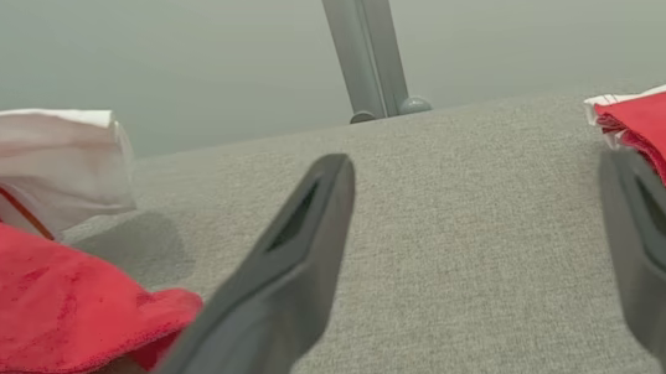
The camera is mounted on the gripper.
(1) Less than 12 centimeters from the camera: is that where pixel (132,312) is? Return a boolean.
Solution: false
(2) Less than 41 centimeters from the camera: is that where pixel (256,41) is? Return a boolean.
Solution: false
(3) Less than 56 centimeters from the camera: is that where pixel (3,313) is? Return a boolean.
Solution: true
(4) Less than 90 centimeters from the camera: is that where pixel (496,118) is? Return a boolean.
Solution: true
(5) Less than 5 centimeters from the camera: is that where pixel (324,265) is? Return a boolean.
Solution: false
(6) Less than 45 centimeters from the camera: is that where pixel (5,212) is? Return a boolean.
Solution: true
